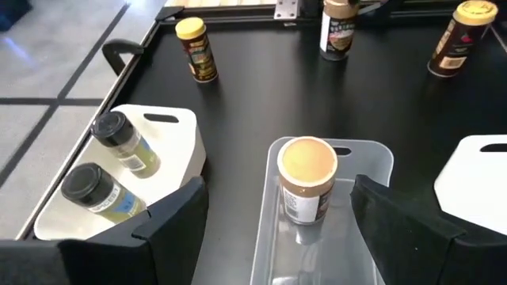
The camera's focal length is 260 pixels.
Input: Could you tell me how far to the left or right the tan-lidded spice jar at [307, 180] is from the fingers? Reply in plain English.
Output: Maybe 38 mm right.
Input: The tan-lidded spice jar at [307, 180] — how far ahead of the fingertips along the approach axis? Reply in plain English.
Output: Around 119 mm forward.
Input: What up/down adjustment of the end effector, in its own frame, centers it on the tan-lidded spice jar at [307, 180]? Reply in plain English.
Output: Move the gripper 58 mm down.
